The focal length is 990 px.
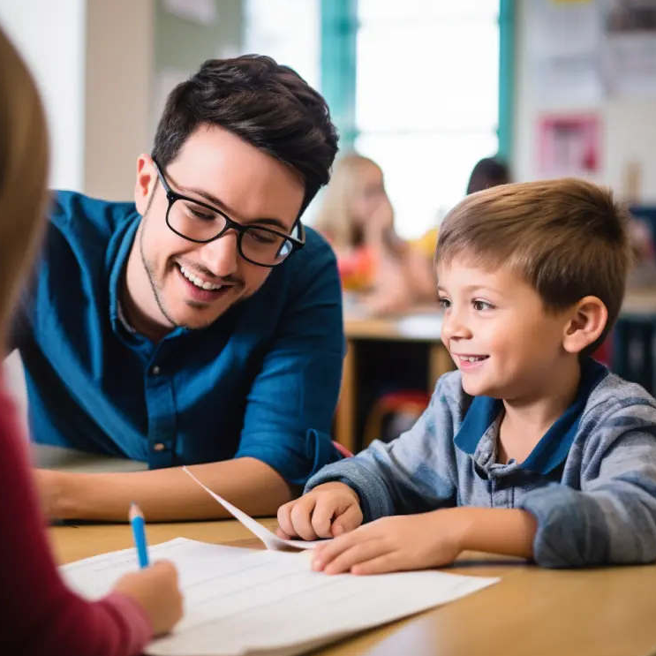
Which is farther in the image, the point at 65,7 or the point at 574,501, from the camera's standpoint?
the point at 65,7

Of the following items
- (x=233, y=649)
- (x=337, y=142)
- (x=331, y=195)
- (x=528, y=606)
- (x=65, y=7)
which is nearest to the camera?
(x=233, y=649)

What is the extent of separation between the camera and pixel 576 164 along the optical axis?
6.59 metres

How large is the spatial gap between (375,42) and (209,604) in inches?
263

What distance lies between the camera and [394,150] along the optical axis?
6.94 m

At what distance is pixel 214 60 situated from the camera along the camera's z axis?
129cm

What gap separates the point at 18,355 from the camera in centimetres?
147

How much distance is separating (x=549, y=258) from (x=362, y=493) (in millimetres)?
331

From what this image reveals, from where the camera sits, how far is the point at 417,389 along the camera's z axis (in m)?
3.85

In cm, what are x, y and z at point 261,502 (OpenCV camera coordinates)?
(-8, 20, 115)

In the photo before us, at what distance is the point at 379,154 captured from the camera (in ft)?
23.0

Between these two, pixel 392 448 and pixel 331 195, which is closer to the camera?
pixel 392 448

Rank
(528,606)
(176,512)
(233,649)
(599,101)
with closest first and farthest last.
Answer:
(233,649) → (528,606) → (176,512) → (599,101)

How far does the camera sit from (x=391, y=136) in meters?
6.94

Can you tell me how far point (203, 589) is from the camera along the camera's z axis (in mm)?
769

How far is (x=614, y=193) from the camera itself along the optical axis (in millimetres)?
1173

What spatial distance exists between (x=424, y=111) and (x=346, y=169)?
2.34 m

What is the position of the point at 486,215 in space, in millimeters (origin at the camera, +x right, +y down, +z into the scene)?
(180, -127, 1119)

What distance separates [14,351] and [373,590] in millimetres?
844

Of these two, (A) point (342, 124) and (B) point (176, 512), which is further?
(A) point (342, 124)

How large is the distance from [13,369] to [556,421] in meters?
0.89

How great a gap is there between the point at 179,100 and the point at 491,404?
559 mm

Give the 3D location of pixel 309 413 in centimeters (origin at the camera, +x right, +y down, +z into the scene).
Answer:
(-2, 11, 128)
